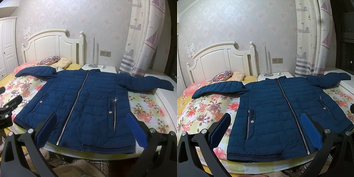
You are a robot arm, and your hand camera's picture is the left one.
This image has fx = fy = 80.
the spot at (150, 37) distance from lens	43.0 centimeters
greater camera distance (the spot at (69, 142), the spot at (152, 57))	the spot at (152, 57)
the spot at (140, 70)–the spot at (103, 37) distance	87.1 centimeters
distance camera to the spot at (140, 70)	62.9 centimeters
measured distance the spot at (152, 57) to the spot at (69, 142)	109.1 centimeters
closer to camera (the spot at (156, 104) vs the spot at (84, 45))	the spot at (156, 104)
